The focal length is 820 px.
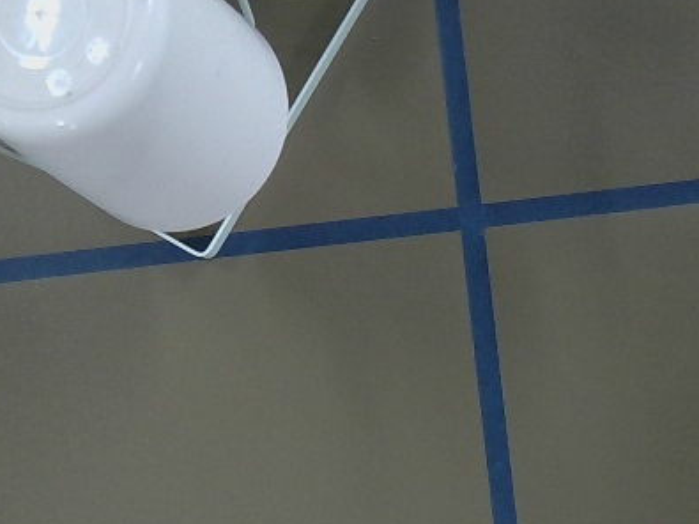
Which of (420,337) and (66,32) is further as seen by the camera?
(420,337)

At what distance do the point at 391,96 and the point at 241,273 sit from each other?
0.097 meters

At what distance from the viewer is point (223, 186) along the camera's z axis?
245 millimetres

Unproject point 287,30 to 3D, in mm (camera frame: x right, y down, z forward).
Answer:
(-26, -96, 353)

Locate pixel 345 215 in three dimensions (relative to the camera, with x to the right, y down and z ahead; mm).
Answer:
(-1, -20, 349)

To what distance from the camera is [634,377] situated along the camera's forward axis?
340 mm

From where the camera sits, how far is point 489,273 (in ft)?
1.132

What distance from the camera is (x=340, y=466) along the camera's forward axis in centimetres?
34.3

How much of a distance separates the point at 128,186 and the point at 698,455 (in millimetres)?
256

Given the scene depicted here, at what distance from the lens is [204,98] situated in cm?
21.3

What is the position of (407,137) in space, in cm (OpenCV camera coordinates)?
(2.5, -5.2, 35.0)

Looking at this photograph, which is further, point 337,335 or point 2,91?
point 337,335

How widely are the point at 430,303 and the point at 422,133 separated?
2.81 inches

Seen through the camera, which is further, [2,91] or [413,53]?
[413,53]

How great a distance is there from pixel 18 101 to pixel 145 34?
0.106ft

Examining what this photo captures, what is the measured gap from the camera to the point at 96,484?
346 millimetres

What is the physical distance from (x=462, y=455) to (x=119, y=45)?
0.732 ft

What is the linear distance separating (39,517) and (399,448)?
0.508 ft

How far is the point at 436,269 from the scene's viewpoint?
0.346 metres

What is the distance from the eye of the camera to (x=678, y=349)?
1.117 ft

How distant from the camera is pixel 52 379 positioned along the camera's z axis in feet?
1.145
